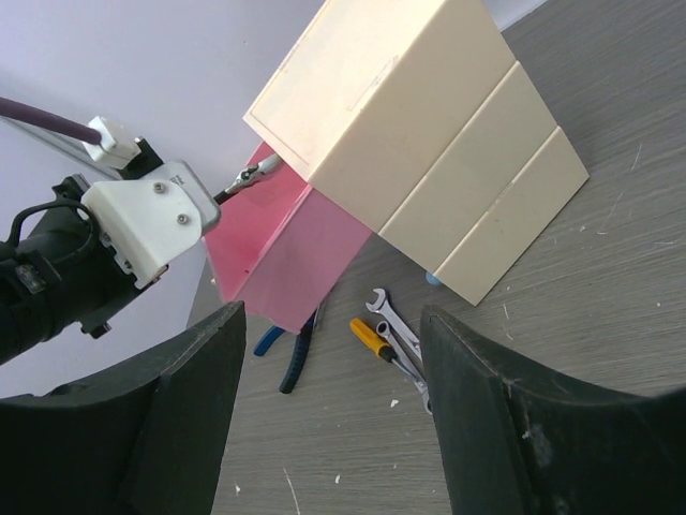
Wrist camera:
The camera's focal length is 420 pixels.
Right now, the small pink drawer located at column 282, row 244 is 16.9cm from the gripper tips.
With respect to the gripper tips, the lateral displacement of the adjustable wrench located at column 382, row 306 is 5.8cm to the right.
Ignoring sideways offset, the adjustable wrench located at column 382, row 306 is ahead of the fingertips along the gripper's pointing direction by 21.3cm.
